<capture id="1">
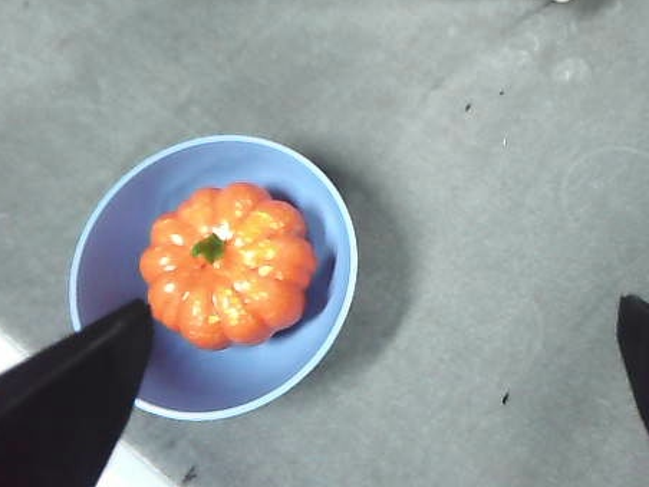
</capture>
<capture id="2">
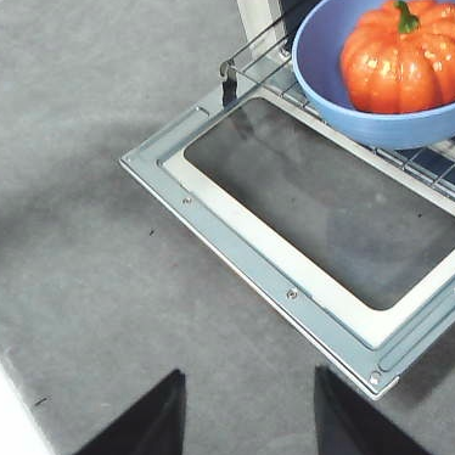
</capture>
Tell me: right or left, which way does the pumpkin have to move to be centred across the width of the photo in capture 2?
left
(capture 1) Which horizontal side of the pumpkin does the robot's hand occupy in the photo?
right
